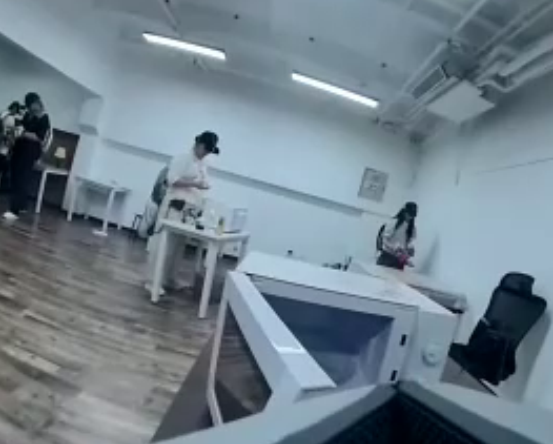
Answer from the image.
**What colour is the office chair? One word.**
Black

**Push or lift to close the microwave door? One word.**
Push

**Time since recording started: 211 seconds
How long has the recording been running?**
211 seconds

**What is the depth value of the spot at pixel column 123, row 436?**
~4.3 feet

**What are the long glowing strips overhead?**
They are ceiling lights.

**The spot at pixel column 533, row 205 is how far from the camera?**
~6.7 feet

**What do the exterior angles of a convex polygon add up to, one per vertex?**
They add up to 360 degrees.

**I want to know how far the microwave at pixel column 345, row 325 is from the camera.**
~2.1 feet

